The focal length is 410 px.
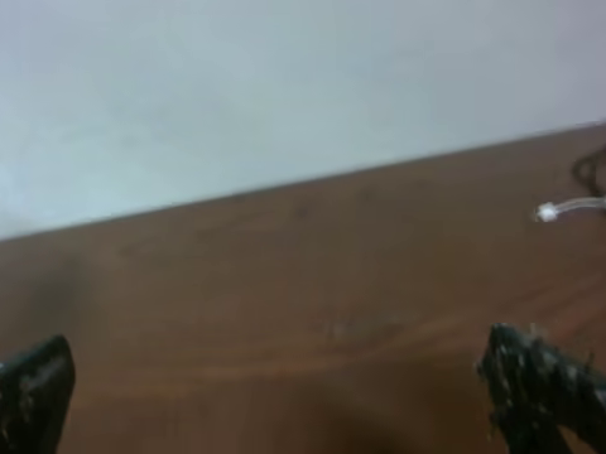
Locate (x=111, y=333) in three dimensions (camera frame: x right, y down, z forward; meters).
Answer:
(-0.200, 0.112, 0.413)

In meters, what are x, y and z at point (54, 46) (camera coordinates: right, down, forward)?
(-0.323, -0.236, 0.503)

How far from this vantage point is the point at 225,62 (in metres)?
0.534

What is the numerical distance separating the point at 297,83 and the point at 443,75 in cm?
19.9

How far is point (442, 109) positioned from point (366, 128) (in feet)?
0.353

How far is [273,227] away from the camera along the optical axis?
0.536 metres

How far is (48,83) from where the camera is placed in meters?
0.525

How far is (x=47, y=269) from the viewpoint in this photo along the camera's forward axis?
539 millimetres

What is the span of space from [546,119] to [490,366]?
2.065ft

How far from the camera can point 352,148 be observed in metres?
0.612

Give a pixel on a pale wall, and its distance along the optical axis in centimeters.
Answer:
(184, 87), 54.6 centimeters

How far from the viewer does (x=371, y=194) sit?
56.4 cm

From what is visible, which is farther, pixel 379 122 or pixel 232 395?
pixel 379 122

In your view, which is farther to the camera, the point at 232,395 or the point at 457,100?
the point at 457,100

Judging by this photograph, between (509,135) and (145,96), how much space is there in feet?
1.721

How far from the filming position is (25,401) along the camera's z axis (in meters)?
0.073

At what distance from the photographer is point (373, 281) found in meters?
0.420

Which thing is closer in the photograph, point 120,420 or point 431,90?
point 120,420
